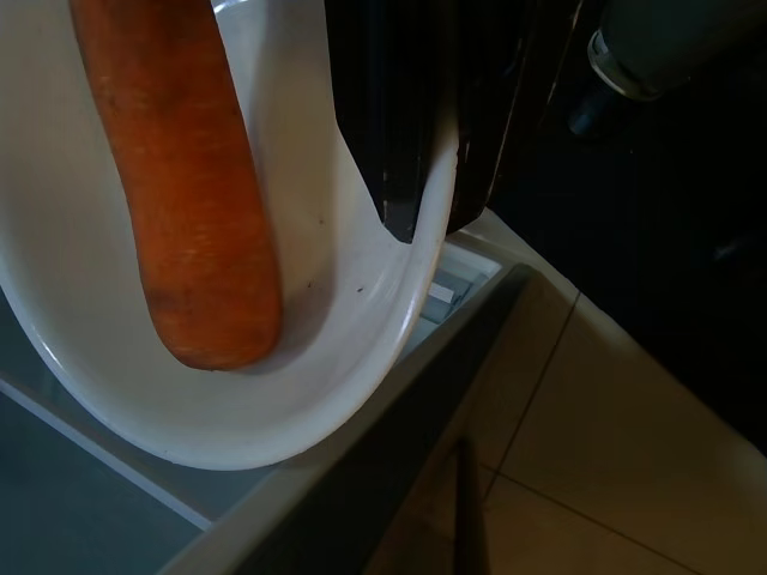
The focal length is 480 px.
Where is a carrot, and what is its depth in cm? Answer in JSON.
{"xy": [152, 54], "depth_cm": 10.5}
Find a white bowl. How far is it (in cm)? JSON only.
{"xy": [355, 282], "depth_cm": 12.2}
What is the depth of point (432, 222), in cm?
7.2
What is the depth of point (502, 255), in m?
0.69
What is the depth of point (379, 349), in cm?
8.1
